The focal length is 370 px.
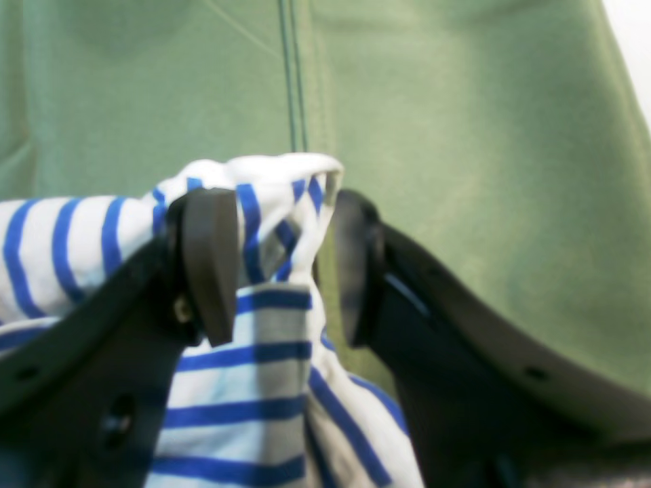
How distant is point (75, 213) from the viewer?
12.3 centimetres

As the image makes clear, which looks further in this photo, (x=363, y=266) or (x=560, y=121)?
(x=560, y=121)

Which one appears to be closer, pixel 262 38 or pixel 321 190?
pixel 321 190

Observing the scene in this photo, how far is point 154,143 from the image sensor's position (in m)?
0.172

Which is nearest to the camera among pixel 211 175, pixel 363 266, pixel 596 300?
pixel 363 266

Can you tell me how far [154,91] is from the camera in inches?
6.99

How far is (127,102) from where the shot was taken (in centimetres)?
17.4

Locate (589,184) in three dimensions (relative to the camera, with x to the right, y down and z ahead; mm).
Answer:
(123, -28, 188)

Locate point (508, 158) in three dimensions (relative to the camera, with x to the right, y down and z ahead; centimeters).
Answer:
(9.0, -4.2, 19.5)

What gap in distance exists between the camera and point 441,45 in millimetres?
204

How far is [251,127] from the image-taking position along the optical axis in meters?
0.182

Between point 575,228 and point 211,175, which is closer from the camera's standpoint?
point 211,175

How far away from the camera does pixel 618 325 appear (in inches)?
7.00

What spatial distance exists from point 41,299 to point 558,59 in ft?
0.830

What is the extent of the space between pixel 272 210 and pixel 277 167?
1.5 cm

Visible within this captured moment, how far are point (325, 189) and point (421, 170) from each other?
6.1cm

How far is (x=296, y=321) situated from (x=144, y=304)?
51 mm

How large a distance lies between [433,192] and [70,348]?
168 mm

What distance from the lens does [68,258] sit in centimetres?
12.0

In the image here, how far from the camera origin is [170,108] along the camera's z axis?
0.581 ft

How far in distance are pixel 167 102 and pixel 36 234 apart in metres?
0.092

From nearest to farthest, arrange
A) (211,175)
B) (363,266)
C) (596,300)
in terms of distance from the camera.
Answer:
(363,266), (211,175), (596,300)

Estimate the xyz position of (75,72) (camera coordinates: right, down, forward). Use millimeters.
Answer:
(-125, -86, 173)
